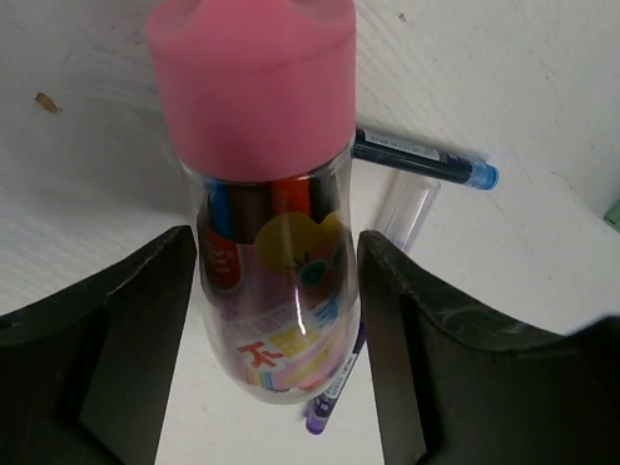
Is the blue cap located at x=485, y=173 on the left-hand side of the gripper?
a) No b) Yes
a)
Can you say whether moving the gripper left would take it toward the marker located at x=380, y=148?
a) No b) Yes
a)
